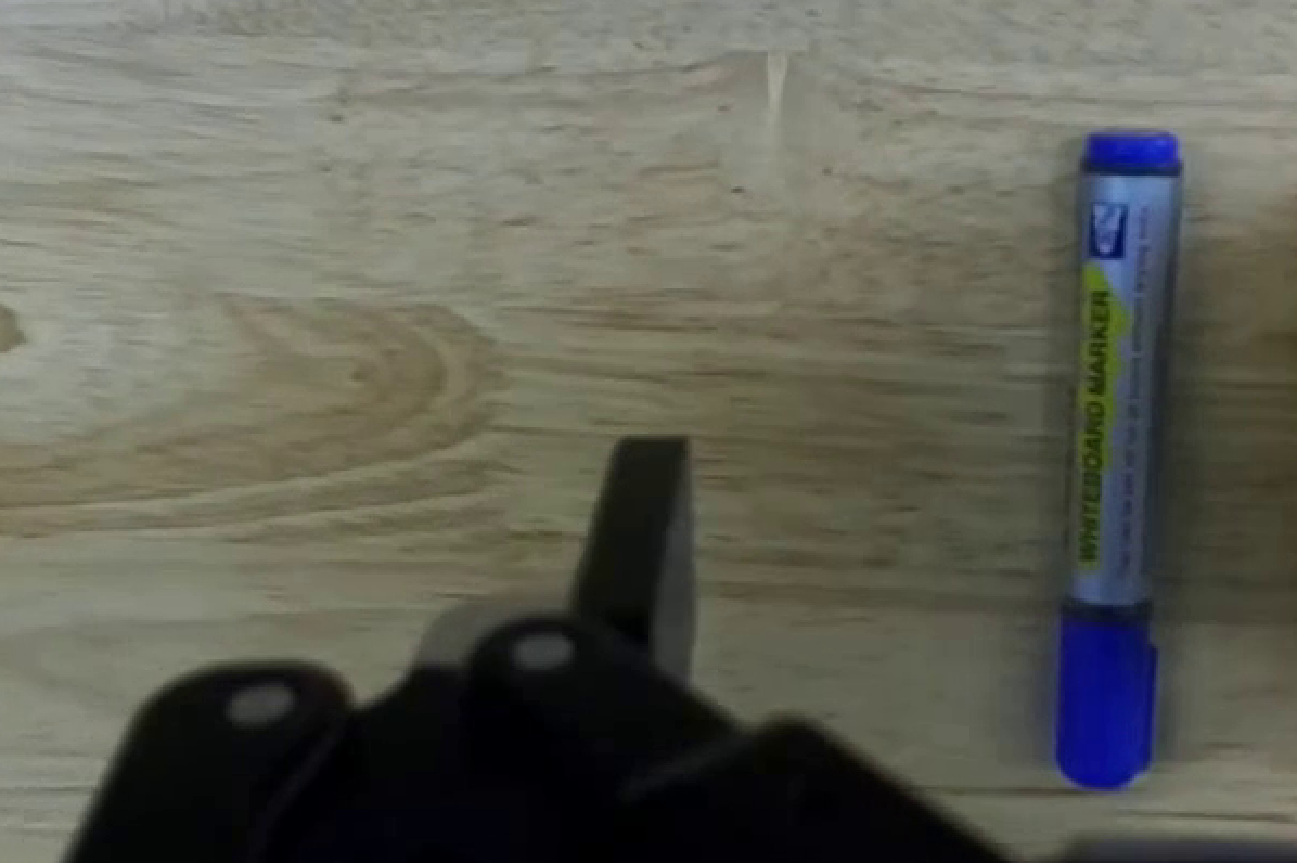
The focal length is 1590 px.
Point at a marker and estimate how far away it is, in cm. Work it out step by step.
Position in the image: (1107, 660)
Edge pixels: (1101, 788), (1132, 130)
Size in the image = sqrt((1132 - 1101)^2 + (788 - 130)^2) = 659 px
True size ≈ 12.8 cm
Depth = focal length * true size / size in the image = 1590 * 12.8 / 659 = 30.9 cm
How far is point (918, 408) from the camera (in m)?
0.31
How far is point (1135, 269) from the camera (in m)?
0.29
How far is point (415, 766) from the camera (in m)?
0.11
